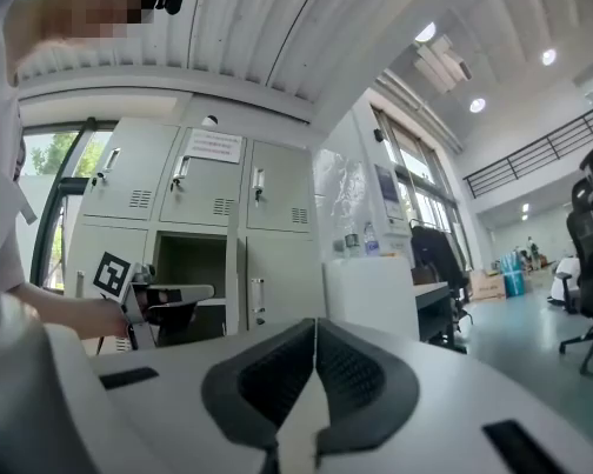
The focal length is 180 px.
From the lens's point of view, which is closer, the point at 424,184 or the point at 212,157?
the point at 212,157

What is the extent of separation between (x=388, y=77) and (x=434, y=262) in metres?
3.77

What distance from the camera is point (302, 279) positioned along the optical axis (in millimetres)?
647

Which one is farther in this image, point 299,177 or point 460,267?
point 460,267

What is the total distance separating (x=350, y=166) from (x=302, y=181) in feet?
1.47

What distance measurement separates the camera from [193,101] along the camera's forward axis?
1.16 m

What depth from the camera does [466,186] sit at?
374.7 centimetres

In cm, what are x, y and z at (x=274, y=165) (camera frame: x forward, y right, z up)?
(74.3, -9.8, 31.2)

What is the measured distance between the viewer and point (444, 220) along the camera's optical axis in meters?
2.95

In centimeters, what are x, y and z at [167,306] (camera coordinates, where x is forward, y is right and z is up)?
(24.0, -20.2, -10.7)

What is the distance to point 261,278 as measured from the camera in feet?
1.94

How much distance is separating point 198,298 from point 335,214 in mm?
715

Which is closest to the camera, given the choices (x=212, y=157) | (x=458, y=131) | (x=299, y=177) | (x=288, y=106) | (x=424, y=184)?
(x=212, y=157)

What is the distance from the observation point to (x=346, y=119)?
76.38 inches

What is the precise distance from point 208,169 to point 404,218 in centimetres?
191.7

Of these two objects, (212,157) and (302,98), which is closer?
(212,157)

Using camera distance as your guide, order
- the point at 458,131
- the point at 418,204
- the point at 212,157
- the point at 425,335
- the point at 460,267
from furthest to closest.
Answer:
the point at 458,131, the point at 418,204, the point at 460,267, the point at 425,335, the point at 212,157

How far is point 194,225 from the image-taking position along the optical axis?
55.3 cm

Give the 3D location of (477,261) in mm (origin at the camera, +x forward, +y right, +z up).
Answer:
(2982, 4248, -628)

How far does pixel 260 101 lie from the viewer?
1332 mm

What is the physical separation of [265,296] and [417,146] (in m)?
5.03

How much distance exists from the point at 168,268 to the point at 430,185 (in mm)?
4185

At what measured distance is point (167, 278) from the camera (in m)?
0.58
